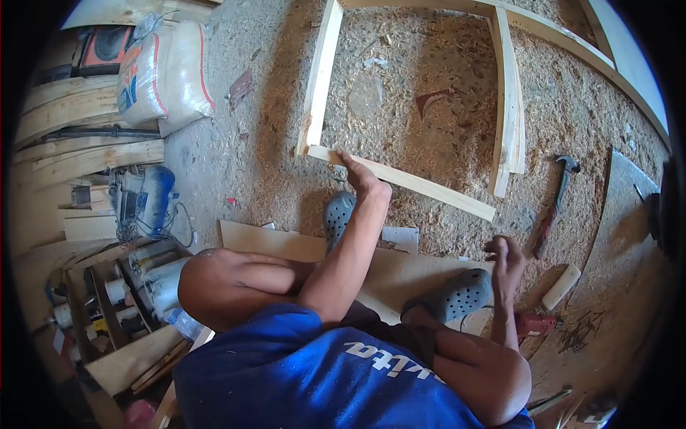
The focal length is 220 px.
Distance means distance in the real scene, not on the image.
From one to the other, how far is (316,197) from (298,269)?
0.949 feet

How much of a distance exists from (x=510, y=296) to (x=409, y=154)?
410 millimetres

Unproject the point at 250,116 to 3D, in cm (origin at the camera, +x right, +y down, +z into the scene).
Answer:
(-37.2, -37.8, 76.7)

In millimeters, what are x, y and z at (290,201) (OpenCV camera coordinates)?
(-178, -33, 739)

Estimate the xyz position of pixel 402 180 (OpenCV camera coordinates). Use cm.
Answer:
(11.7, -6.1, 41.7)

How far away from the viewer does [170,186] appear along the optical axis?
1101mm

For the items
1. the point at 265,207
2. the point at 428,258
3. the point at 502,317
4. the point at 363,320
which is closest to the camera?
the point at 502,317

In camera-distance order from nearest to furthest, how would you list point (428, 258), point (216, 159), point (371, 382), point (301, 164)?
point (371, 382), point (428, 258), point (301, 164), point (216, 159)

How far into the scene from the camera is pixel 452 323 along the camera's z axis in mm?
556

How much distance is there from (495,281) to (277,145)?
74.8 centimetres

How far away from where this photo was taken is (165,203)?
3.648ft

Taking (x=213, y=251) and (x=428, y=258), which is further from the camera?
(x=428, y=258)

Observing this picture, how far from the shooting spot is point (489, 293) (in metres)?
0.43

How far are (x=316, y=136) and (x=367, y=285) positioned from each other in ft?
1.57

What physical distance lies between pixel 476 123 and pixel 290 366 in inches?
22.68

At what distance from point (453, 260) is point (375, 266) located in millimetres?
232

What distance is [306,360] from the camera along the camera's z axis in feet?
0.63

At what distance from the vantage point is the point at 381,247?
0.61 metres

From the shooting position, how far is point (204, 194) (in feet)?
3.34

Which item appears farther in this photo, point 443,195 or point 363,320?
point 363,320

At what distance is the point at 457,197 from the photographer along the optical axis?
0.38 metres

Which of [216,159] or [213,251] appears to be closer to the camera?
[213,251]

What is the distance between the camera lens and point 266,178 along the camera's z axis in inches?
30.69
